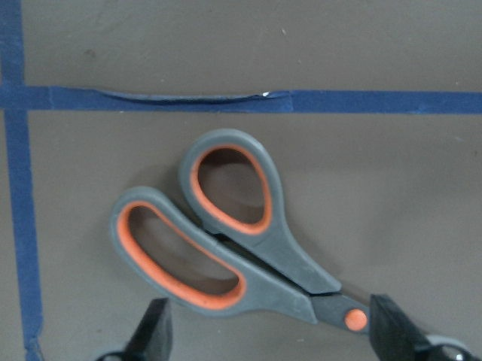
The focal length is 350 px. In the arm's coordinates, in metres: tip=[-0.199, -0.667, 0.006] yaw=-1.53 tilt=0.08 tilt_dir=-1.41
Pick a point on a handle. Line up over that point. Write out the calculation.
Handle: pixel (258, 289)
Where the gripper would land: (268, 307)
Error right in the picture ≈ -0.005 m
Error up in the picture ≈ 0.010 m
Picture right, in the arm's axes = (cos(yaw), sin(yaw)) = (cos(-1.53), sin(-1.53)) = (0.041, -0.999)
Picture up, in the arm's axes = (-sin(yaw), cos(yaw)) = (0.999, 0.041)
Move = error right * picture right + error up * picture up = -0.005 * (0.041, -0.999) + 0.010 * (0.999, 0.041) = (0.010, 0.005) m
Target = tip + move = (-0.199, -0.667) + (0.010, 0.005) = (-0.189, -0.662) m
Distance to move = sqrt(0.010^2 + 0.005^2) = 0.011 m
Lined up before the move (within 0.02 m)? 0.011 < 0.02, so yes
